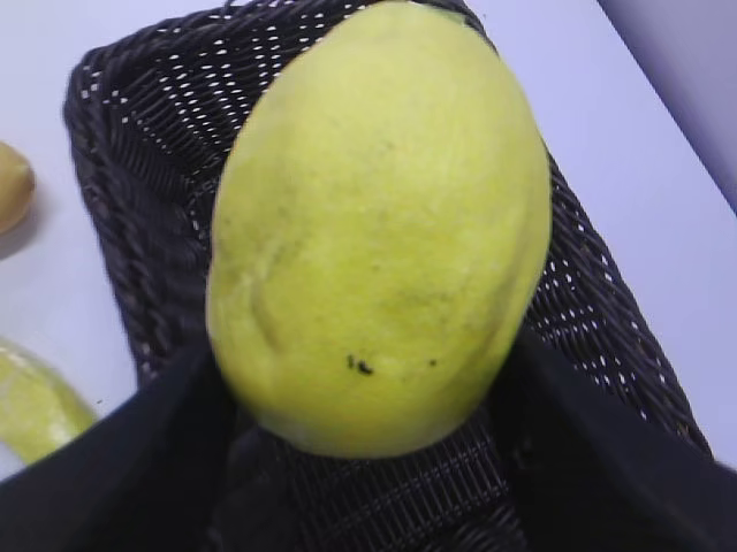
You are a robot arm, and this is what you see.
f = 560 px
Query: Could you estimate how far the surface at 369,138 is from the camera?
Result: About 8.0 cm.
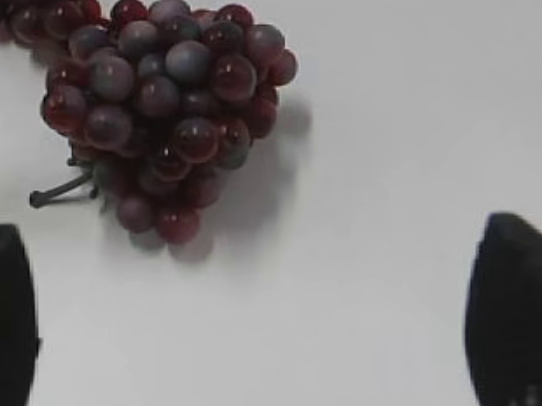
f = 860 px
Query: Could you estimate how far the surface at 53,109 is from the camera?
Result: About 31.3 cm.
